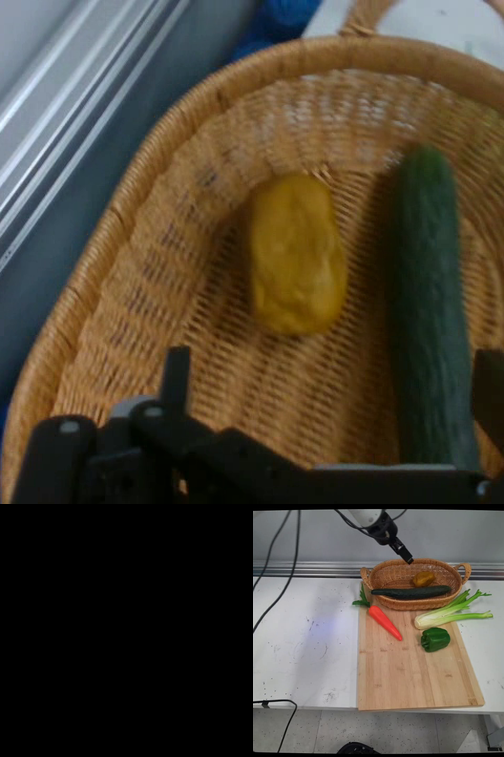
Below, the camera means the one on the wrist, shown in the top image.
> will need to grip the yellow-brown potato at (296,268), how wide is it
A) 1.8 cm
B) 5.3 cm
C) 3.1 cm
B) 5.3 cm
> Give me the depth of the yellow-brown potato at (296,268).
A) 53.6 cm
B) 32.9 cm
B) 32.9 cm
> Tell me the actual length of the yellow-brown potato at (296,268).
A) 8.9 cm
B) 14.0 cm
A) 8.9 cm
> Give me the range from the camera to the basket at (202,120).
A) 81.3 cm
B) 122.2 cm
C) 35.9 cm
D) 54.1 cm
C) 35.9 cm
